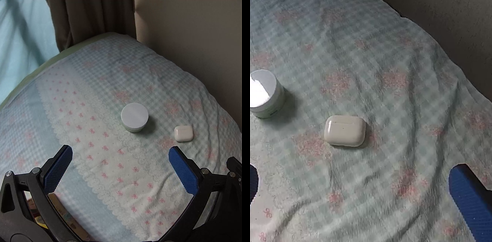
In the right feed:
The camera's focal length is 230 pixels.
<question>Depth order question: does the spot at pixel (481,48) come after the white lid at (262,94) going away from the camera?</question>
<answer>yes</answer>
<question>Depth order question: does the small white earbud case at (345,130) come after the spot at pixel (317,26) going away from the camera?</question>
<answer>no</answer>
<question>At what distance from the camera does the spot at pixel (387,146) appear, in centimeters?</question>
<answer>32.4cm</answer>
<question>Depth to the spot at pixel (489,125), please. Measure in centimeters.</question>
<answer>33.8cm</answer>
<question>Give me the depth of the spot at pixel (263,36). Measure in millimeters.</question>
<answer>399mm</answer>
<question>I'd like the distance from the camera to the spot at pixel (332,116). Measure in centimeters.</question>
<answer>33.0cm</answer>
